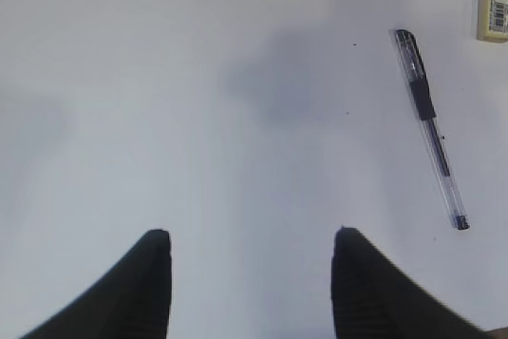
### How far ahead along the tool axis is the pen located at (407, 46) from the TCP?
24.4cm along the approach axis.

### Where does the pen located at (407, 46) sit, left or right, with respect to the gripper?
For the pen located at (407, 46), it's right.

